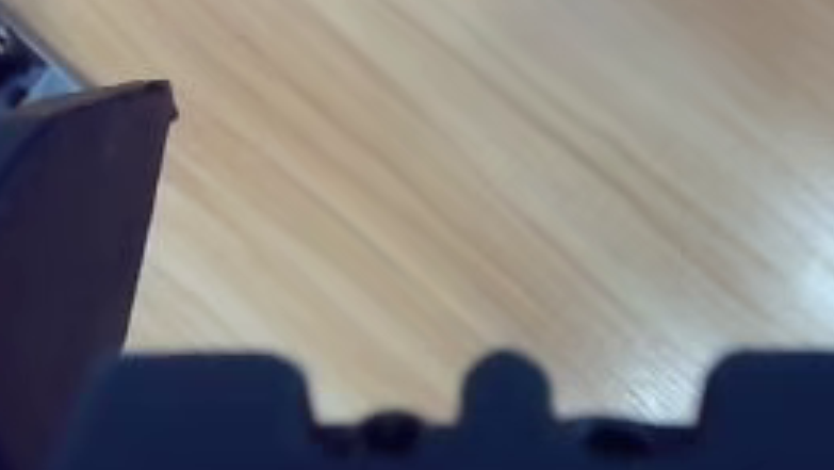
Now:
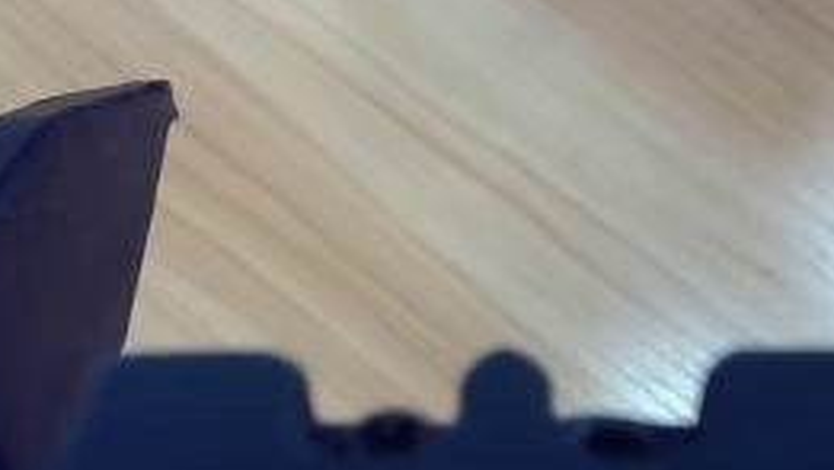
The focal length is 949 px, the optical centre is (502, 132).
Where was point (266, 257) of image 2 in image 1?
[371, 218]
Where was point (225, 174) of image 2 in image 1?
[338, 140]
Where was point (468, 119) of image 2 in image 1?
[571, 101]
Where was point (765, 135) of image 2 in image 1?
out of view
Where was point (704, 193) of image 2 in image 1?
[788, 179]
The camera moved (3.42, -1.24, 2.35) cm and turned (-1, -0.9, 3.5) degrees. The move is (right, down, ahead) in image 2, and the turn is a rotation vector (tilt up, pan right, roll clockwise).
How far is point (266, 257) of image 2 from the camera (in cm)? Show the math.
In image 1: (371, 218)
Lens distortion: small
Without the rotation = (371, 218) rotated by (1, 0.9, -3.5) degrees = (391, 209)
Parallax in x = 391 - 266 = 125 px
Pixels from centre = 391 - 502 = -111 px
Depth = (focal length * move right - pixels from centre * move ahead) / parallax = (949 * 3.42 - (-111) * 2.35) / 125 = (3245.58 - (-260.85)) / 125 = 3506.43 / 125 = 28.1 cm
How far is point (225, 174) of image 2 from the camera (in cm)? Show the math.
In image 1: (338, 140)
Lens distortion: small
Without the rotation = (338, 140) rotated by (1, 0.9, -3.5) degrees = (354, 133)
Parallax in x = 354 - 225 = 129 px
Pixels from centre = 354 - 502 = -148 px
Depth = (focal length * move right - pixels from centre * move ahead) / parallax = (949 * 3.42 - (-148) * 2.35) / 129 = (3245.58 - (-347.8)) / 129 = 3593.38 / 129 = 27.9 cm
